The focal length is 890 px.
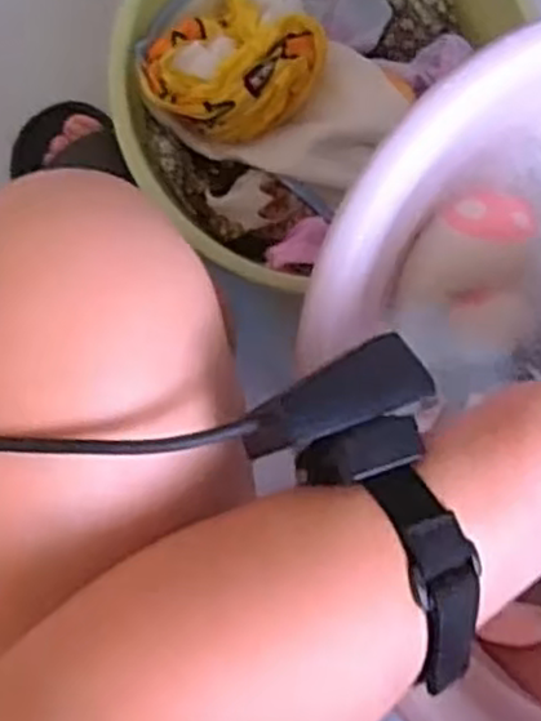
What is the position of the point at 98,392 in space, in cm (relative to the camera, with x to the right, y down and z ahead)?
(-5.8, 1.0, 30.3)

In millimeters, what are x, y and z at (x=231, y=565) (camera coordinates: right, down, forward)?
(-12, 65, 297)

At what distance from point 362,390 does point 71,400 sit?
4.01 inches

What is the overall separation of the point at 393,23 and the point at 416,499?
54.8cm

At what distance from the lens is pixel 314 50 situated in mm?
674

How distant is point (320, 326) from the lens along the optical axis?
1.350 ft

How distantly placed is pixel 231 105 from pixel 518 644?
0.430 m

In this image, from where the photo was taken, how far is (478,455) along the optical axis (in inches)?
12.83

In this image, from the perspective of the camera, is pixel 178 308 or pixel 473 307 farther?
pixel 473 307

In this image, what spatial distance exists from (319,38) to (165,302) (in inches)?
17.33

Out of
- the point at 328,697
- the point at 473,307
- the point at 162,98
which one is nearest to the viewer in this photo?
the point at 328,697

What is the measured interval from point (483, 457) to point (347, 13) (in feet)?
1.773

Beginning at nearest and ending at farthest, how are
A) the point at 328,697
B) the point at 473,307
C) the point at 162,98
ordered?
1. the point at 328,697
2. the point at 473,307
3. the point at 162,98

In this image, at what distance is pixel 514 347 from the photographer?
474mm

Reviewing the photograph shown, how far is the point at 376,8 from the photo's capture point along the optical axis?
2.424 feet

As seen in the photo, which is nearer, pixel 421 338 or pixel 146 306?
pixel 146 306

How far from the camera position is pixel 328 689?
11.39 inches

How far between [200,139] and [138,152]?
0.178 ft

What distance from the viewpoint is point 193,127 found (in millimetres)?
707

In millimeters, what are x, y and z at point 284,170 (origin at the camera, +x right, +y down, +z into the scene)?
(11, -155, 711)

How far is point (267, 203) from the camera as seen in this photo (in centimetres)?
70.5

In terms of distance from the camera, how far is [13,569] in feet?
0.984
